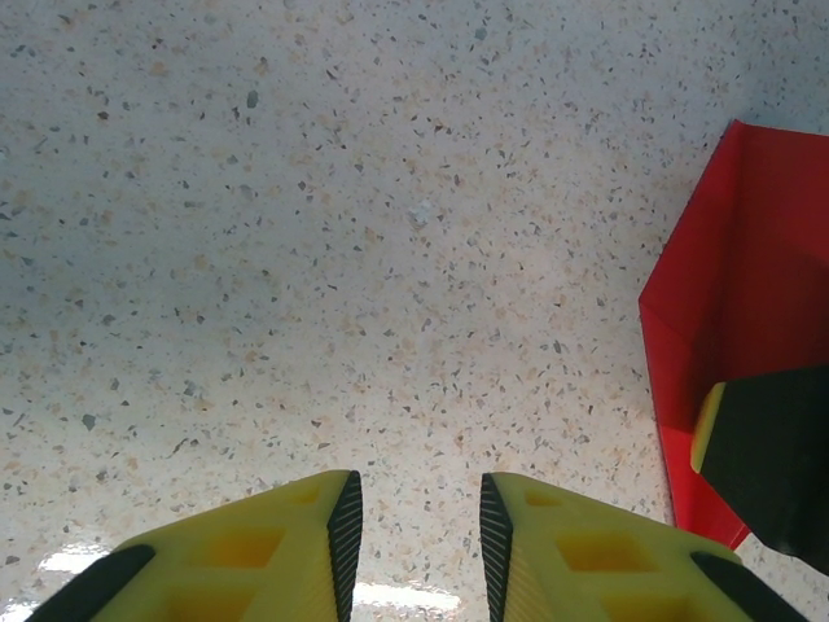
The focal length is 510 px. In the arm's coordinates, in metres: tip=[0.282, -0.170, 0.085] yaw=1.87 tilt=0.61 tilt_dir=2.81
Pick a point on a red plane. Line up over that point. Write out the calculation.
Red plane: at (751, 287)
Where the gripper would land: (333, 416)
Error right in the image ≈ 0.183 m
Error up in the image ≈ 0.045 m
Image right, in the arm's axes = (cos(yaw), sin(yaw)) = (cos(1.87), sin(1.87)) = (-0.295, 0.956)
Image up, in the arm's axes = (-sin(yaw), cos(yaw)) = (-0.956, -0.295)
Move = error right × image right + error up × image up = 0.183 × (-0.295, 0.956) + 0.045 × (-0.956, -0.295) = (-0.097, 0.162) m
Goal = tip + move = (0.282, -0.170) + (-0.097, 0.162) = (0.185, -0.008) m
Distance to move = √((-0.097)² + 0.162²) = 0.189 m
Lined up before moving (within 0.02 m)? 0.189 ≥ 0.02, so no
